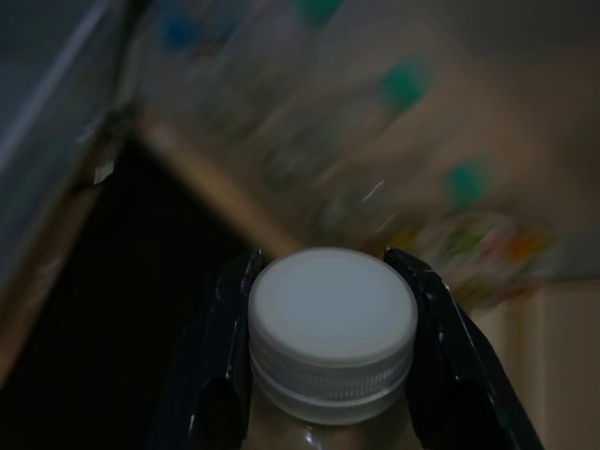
Locate the white cap with one point.
Answer: x=332, y=319
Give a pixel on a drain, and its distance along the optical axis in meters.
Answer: Can't see any drain
